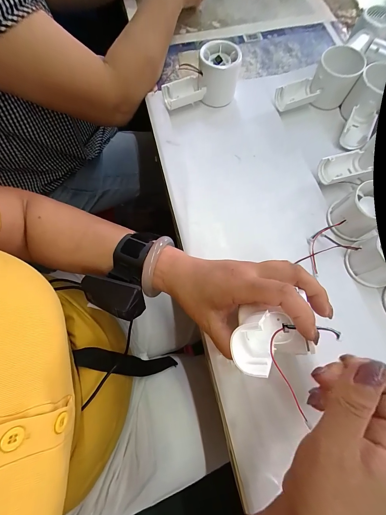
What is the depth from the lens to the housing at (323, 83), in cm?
34.8
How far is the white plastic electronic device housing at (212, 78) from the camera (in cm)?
34.0
